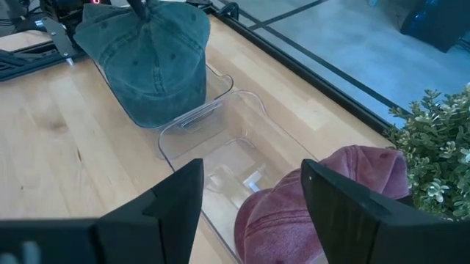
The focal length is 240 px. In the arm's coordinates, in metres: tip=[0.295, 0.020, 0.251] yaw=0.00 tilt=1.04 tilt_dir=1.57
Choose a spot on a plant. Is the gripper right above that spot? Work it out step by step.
Plant: at (431, 139)
Going straight down, the gripper lands at: (246, 238)
Offset right in the picture: about 0.210 m
Offset up in the picture: about 0.107 m
Picture right, in the arm's axes = (cos(yaw), sin(yaw)) = (cos(0.00), sin(0.00)) = (1.000, 0.000)
Picture up, in the arm's axes = (-sin(yaw), cos(yaw)) = (0.000, 1.000)
Move = offset right * picture right + offset up * picture up = 0.210 * (1.000, 0.000) + 0.107 * (0.000, 1.000) = (0.210, 0.107) m
New position = tip + move = (0.295, 0.020) + (0.210, 0.107) = (0.505, 0.127) m
Distance to move = sqrt(0.210^2 + 0.107^2) = 0.236 m
Lined up (within 0.02 m)? 0.236 >= 0.02, so no
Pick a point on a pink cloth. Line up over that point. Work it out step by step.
Pink cloth: at (276, 237)
Going straight down, the gripper lands at: (246, 238)
Offset right in the picture: about 0.022 m
Offset up in the picture: about -0.002 m
Picture right, in the arm's axes = (cos(yaw), sin(yaw)) = (cos(0.00), sin(0.00)) = (1.000, 0.000)
Picture up, in the arm's axes = (-sin(yaw), cos(yaw)) = (0.000, 1.000)
Move = offset right * picture right + offset up * picture up = 0.022 * (1.000, 0.000) + (-0.002) * (0.000, 1.000) = (0.022, -0.002) m
New position = tip + move = (0.295, 0.020) + (0.022, -0.002) = (0.317, 0.018) m
Distance to move = sqrt(0.022^2 + (-0.002)^2) = 0.022 m
Lined up to begin with (within 0.02 m)? 0.022 >= 0.02, so no
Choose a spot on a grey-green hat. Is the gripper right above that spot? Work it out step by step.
Grey-green hat: at (145, 50)
Going straight down, the gripper lands at: (246, 238)
Offset right in the picture: about -0.130 m
Offset up in the picture: about 0.231 m
Picture right, in the arm's axes = (cos(yaw), sin(yaw)) = (cos(0.00), sin(0.00)) = (1.000, 0.000)
Picture up, in the arm's axes = (-sin(yaw), cos(yaw)) = (0.000, 1.000)
Move = offset right * picture right + offset up * picture up = -0.130 * (1.000, 0.000) + 0.231 * (0.000, 1.000) = (-0.130, 0.231) m
New position = tip + move = (0.295, 0.020) + (-0.130, 0.231) = (0.165, 0.251) m
Distance to move = sqrt((-0.130)^2 + 0.231^2) = 0.265 m
Lined up (within 0.02 m)? 0.265 >= 0.02, so no
